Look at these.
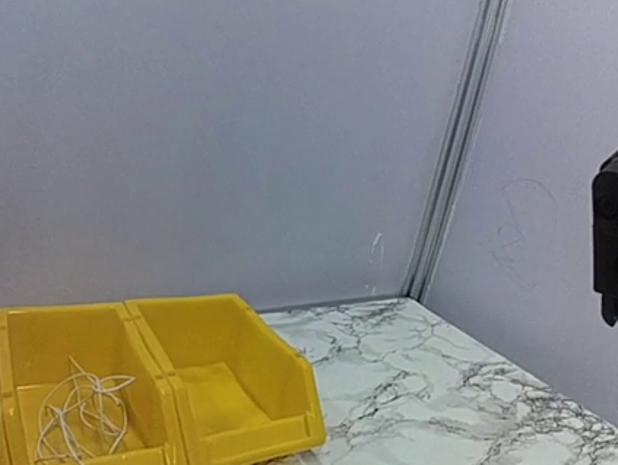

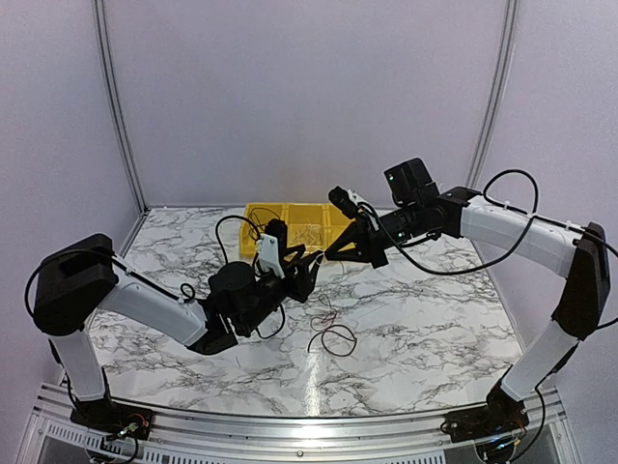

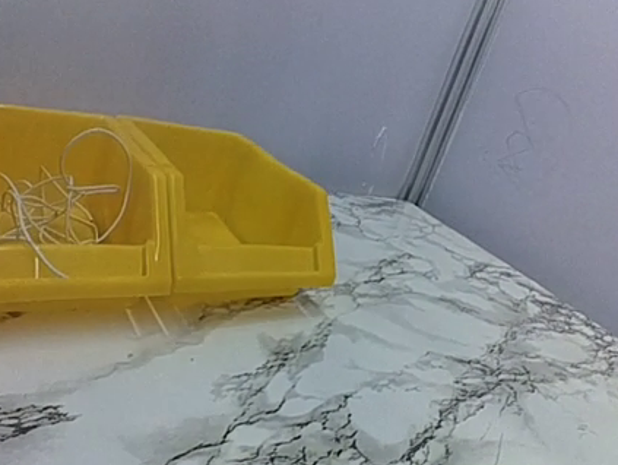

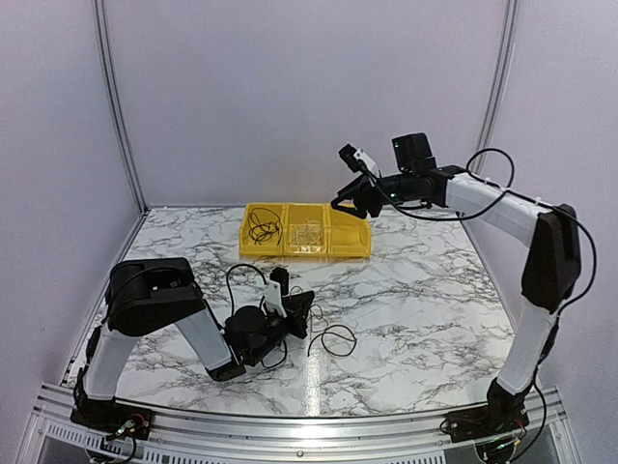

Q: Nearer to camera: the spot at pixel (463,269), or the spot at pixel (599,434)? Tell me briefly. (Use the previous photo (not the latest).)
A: The spot at pixel (599,434) sits closer.
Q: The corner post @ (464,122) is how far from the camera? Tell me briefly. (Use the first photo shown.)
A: Looks like 29.7 in.
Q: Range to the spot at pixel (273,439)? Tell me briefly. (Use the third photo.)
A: Somewhere near 8.7 in.
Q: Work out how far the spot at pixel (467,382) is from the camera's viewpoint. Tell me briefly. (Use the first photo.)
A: Around 22.1 in.
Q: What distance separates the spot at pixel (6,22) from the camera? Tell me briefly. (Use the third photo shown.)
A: The spot at pixel (6,22) sits about 14.9 in away.
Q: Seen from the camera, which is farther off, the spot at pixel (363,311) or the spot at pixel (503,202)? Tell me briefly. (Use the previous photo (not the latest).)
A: The spot at pixel (503,202), it's more distant.
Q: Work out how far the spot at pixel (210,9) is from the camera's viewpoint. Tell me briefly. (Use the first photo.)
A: Close to 19.7 in.
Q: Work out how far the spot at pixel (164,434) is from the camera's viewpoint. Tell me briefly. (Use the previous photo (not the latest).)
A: About 8.0 in.
